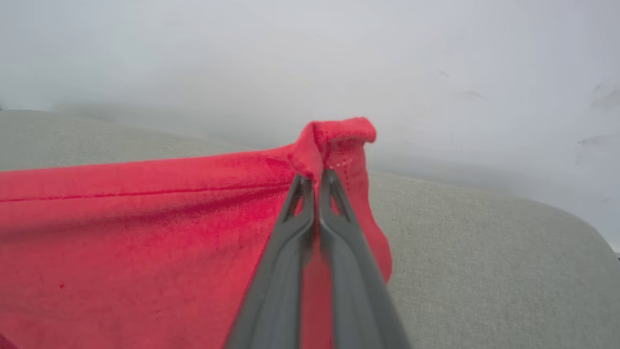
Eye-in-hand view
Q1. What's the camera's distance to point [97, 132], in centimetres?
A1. 50.3 centimetres

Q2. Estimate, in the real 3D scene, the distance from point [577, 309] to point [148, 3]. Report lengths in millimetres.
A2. 703 millimetres

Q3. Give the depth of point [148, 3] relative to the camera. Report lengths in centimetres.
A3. 44.4 centimetres

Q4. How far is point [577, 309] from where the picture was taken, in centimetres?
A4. 30.3 centimetres

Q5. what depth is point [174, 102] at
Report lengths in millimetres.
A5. 609 millimetres

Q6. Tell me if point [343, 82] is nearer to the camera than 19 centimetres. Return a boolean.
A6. false

